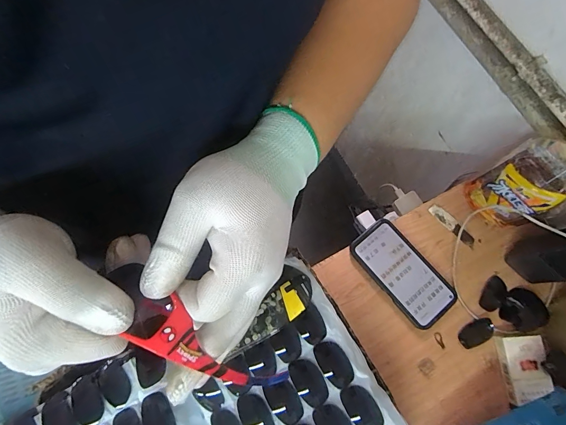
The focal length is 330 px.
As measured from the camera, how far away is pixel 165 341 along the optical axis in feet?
0.59

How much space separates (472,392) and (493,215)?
25.9 centimetres

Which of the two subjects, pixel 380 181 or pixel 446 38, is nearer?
pixel 446 38

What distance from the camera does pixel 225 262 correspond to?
0.605ft

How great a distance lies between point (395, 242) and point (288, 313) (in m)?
0.23

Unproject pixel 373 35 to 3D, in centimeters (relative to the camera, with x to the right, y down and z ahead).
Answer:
(7.0, -13.6, 25.7)

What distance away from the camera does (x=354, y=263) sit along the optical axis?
52.2 cm

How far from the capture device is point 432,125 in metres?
0.70

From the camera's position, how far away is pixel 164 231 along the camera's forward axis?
0.19m

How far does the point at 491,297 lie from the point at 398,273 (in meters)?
0.16

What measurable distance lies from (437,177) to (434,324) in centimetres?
39.5

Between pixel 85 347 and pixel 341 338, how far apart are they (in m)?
0.29

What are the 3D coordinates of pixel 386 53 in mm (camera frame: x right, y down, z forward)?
(85, -131, 274)

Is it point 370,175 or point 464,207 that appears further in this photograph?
point 370,175

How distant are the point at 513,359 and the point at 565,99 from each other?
0.36 metres

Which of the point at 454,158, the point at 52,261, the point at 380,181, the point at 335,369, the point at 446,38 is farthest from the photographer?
the point at 380,181

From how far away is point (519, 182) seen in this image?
42.4 centimetres

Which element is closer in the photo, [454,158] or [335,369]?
[335,369]

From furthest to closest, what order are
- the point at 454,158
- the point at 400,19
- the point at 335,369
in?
the point at 454,158 → the point at 335,369 → the point at 400,19

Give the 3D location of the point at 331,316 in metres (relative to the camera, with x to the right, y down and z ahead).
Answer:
(0.059, 0.127, 0.404)

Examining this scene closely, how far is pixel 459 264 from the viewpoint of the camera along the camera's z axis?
1.724ft

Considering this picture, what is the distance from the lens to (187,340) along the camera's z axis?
0.19 m

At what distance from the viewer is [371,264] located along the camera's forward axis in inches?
20.21
